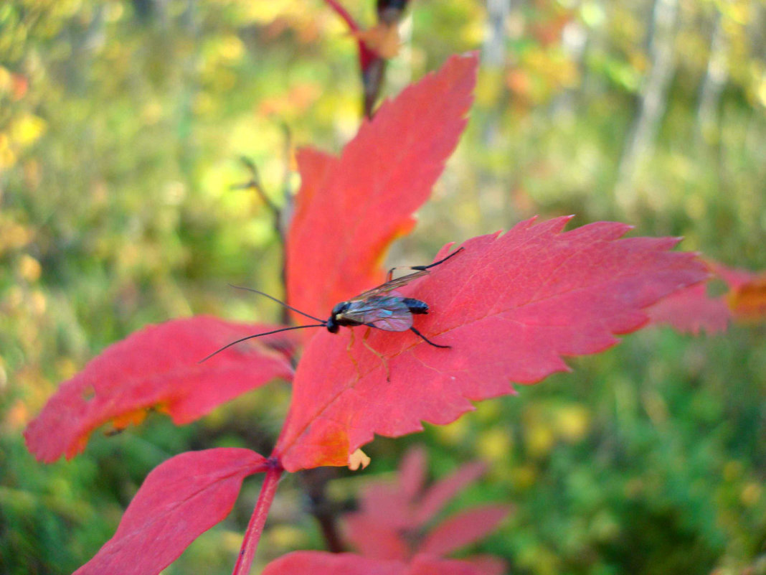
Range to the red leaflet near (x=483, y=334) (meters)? 0.055 m.
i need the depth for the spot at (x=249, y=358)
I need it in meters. 0.087 m.
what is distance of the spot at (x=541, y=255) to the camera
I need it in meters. 0.055 m.
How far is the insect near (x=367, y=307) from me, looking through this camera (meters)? 0.070 m.
